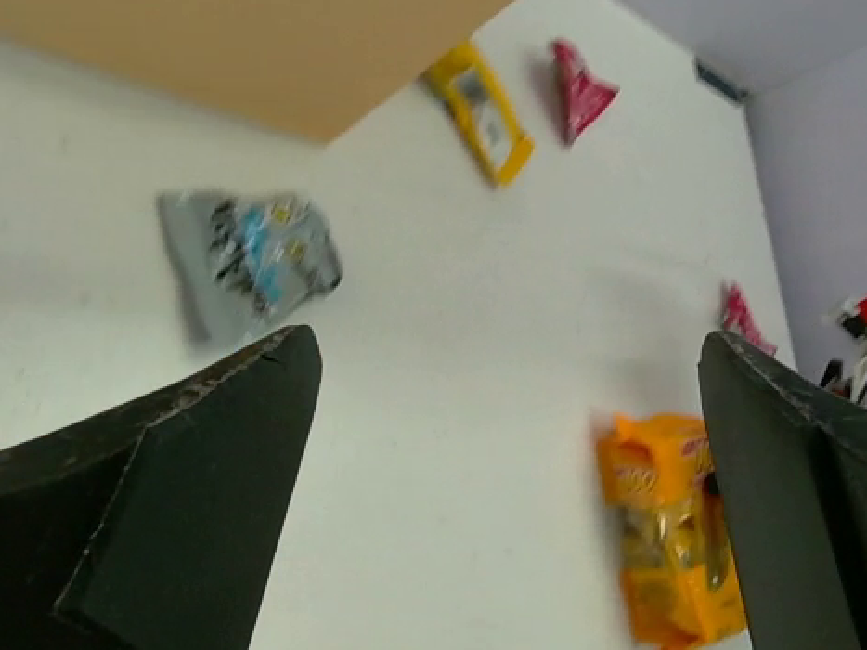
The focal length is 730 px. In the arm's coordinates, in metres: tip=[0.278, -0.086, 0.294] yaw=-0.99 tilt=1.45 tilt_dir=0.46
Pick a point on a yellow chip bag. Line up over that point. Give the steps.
Yellow chip bag: at (680, 582)
Where the gripper would land: (76, 516)
Offset right in the image ≈ 0.380 m
Offset up in the image ≈ -0.002 m
Image right, in the arm's axes = (cos(yaw), sin(yaw)) = (cos(-0.99), sin(-0.99)) = (0.549, -0.836)
Image up, in the arm's axes = (-sin(yaw), cos(yaw)) = (0.836, 0.549)
Move = offset right × image right + offset up × image up = 0.380 × (0.549, -0.836) + (-0.002) × (0.836, 0.549) = (0.207, -0.319) m
Target = tip + move = (0.278, -0.086) + (0.207, -0.319) = (0.485, -0.405) m
Distance to move = √(0.207² + (-0.319)²) = 0.380 m
Lined up to begin with (within 0.02 m)? 0.380 ≥ 0.02, so no
